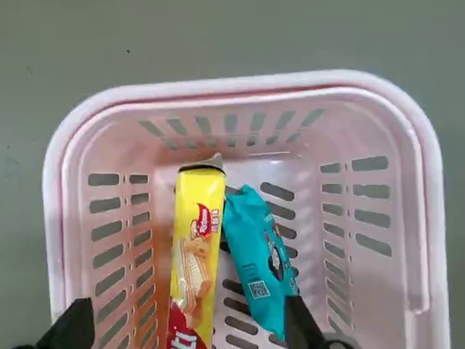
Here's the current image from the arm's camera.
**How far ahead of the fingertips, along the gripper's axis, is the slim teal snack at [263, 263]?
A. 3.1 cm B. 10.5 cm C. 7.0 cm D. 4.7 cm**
B. 10.5 cm

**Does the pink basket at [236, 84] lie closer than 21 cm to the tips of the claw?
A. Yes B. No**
A. Yes

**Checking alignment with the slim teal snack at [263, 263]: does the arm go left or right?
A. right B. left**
A. right

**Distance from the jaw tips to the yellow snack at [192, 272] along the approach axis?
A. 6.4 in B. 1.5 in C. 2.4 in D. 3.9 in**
C. 2.4 in

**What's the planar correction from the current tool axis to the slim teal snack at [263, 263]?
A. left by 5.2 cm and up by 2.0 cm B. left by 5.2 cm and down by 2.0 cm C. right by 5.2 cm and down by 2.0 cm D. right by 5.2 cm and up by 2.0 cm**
C. right by 5.2 cm and down by 2.0 cm

